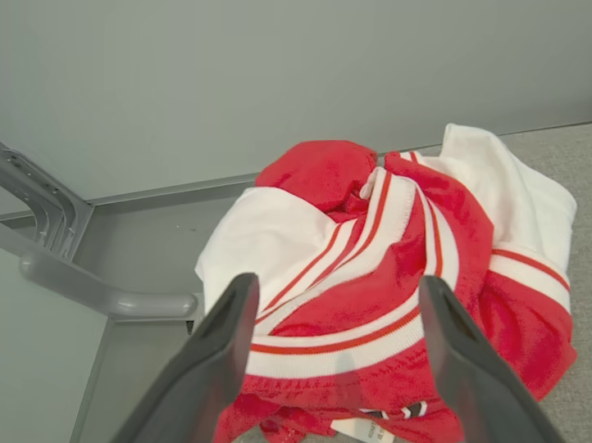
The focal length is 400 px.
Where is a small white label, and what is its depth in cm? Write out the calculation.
Location: (364, 431)
Edges: (336, 420), (394, 441)
Size in pixels = √((394 − 336)² + (441 − 420)²) = 62 px
Physical size ≈ 2.9 cm
Distance from the camera = focal length × physical size ÷ size in pixels = 400 × 2.9 ÷ 62 = 18.7 cm
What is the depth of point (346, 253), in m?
0.203
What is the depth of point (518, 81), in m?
0.515
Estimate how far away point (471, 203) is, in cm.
20.9
